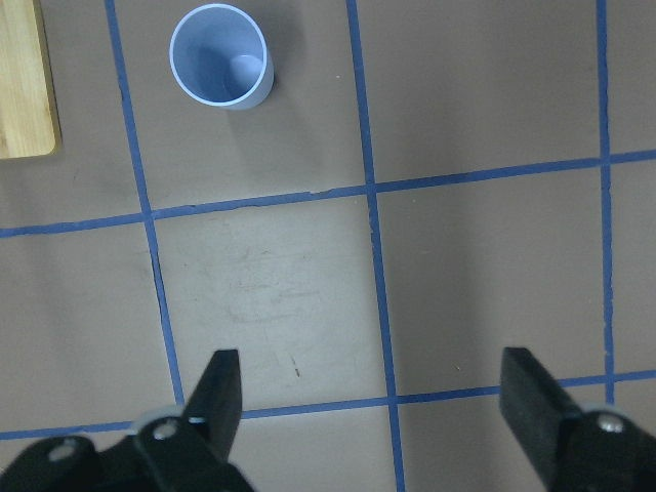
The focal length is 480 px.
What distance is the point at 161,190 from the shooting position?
0.503 metres

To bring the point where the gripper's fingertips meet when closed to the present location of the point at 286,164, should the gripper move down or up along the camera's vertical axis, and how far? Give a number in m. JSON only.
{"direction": "up", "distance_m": 0.121}

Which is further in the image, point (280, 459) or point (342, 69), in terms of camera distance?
point (280, 459)

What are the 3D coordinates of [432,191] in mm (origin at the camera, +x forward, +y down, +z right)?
(495, -55, 99)

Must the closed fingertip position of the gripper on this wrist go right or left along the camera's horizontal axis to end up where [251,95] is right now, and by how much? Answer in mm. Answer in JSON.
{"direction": "left", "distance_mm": 82}

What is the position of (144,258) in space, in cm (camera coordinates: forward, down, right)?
(51.5, 1.6, -20.7)

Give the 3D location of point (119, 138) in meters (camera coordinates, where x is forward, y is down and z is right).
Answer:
(0.496, -0.109, -0.225)

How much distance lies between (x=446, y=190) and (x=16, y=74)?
17.69 inches

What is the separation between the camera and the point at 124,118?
49.3cm

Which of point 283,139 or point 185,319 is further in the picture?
point 185,319

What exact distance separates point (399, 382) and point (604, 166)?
0.311 m

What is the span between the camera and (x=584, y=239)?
499 millimetres

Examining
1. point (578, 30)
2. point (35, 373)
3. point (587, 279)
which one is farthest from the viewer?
point (35, 373)

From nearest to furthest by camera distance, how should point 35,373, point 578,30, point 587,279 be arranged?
point 578,30, point 587,279, point 35,373

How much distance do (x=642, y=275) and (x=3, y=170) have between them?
0.682 meters

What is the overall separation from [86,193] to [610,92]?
1.789ft

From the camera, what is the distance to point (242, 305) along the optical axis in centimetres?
52.1

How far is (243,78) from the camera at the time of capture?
484 mm

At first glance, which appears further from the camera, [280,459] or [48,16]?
[280,459]

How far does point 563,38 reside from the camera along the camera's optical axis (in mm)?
468

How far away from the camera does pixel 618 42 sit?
46.7 cm

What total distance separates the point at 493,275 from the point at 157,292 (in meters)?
0.362

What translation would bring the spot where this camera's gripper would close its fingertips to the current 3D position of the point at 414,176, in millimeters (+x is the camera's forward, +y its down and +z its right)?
(334, -108, 69)

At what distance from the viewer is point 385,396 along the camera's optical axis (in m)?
0.534

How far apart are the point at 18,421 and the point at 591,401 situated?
2.131ft

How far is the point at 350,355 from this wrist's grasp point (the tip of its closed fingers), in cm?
37.7

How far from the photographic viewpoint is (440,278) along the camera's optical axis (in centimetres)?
51.0
